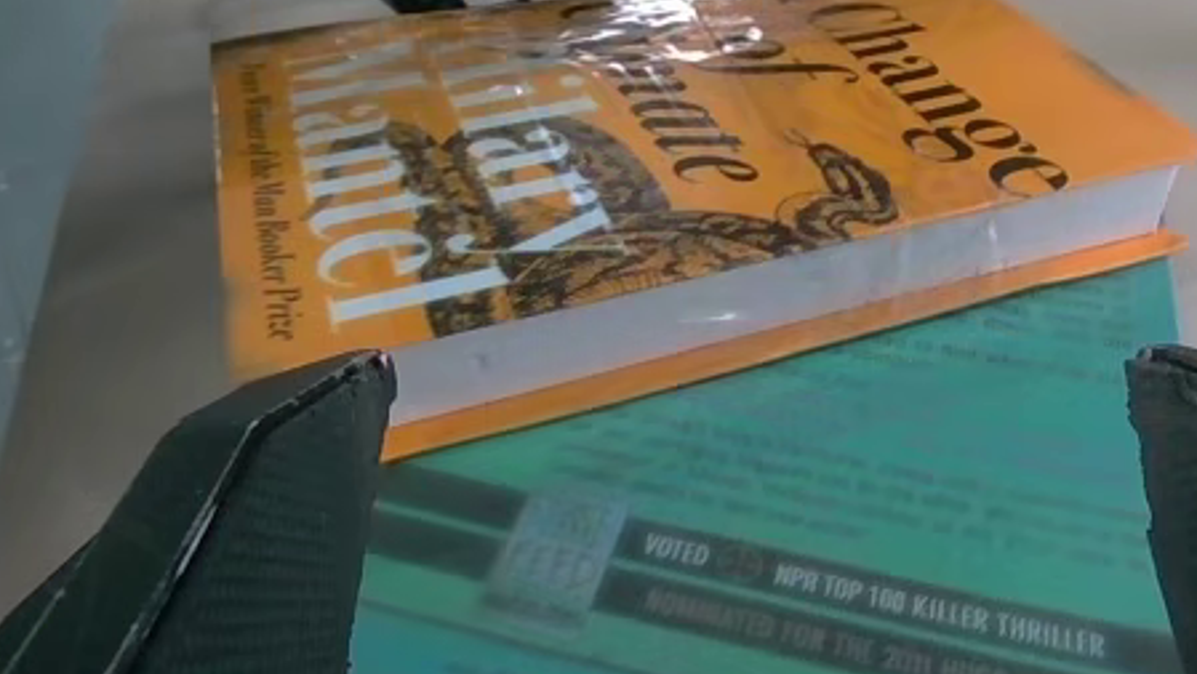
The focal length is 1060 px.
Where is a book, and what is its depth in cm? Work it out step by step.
Position in the image: (579, 203)
Edges: (225, 259), (1190, 132)
Span in the image = √((1190 − 225)² + (259 − 132)²) = 973 px
Physical span ≈ 26.7 cm
Depth = focal length × physical span / span in the image = 1060 × 26.7 / 973 = 29.1 cm
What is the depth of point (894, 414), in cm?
25.2
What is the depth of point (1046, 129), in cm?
30.1
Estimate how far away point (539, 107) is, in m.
0.317
